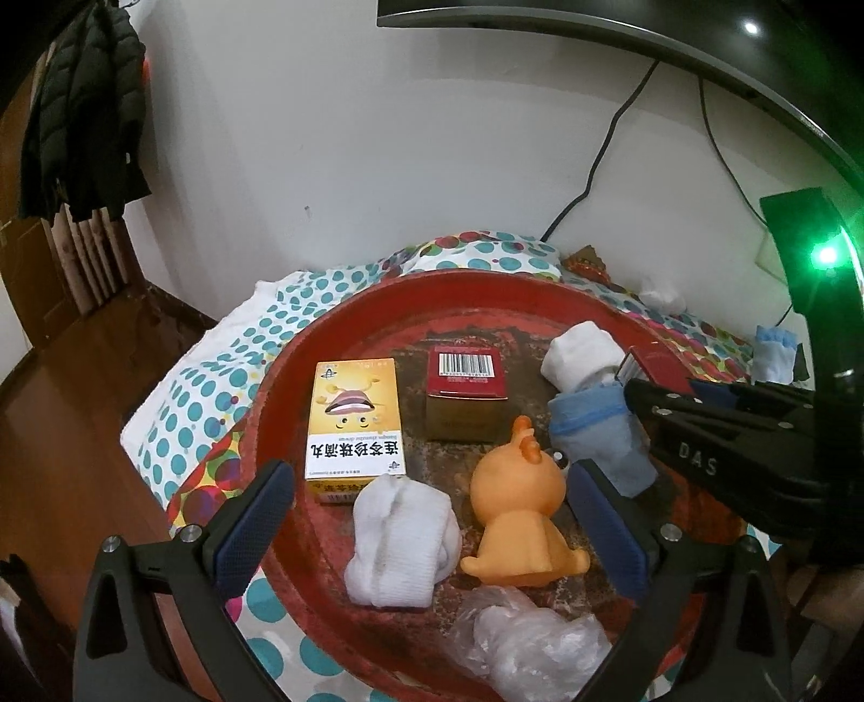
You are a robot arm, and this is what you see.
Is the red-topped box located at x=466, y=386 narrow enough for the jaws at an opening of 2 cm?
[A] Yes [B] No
B

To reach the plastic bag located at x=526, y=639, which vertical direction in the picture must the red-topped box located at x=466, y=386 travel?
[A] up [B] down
B

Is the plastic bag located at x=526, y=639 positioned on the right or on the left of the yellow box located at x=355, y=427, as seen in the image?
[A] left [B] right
B

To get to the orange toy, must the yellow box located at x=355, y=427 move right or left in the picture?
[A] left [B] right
B

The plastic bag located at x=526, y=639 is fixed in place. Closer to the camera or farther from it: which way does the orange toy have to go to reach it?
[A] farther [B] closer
B

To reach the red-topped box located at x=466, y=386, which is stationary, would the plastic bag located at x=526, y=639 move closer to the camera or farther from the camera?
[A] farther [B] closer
A

